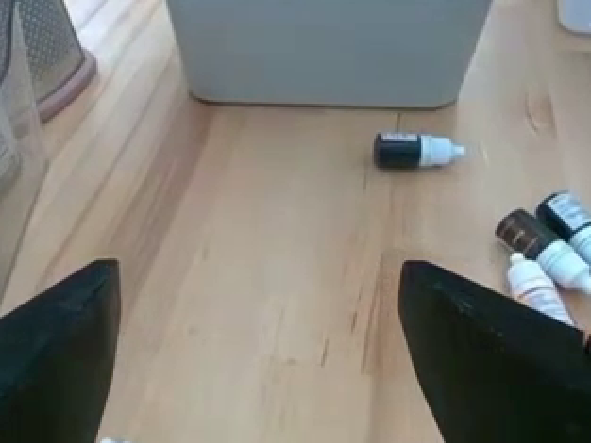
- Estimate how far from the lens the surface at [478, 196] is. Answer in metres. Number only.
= 0.340
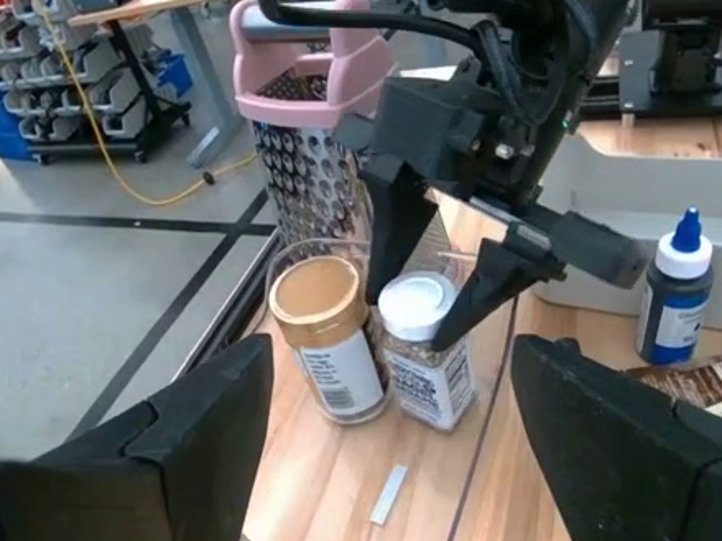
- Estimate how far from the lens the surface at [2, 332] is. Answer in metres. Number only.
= 1.987
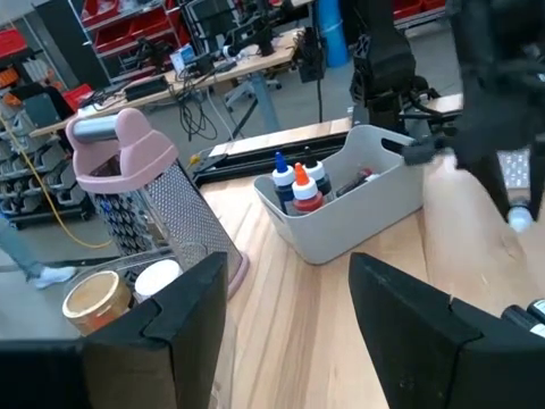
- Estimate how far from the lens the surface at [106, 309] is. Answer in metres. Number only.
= 0.328
